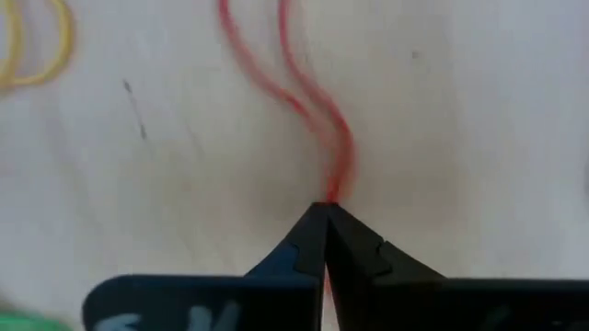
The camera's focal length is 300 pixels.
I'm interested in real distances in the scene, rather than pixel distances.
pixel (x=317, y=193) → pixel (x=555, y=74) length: 9cm
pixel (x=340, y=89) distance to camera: 11cm
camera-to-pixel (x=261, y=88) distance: 11cm
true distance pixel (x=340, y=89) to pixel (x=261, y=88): 3cm
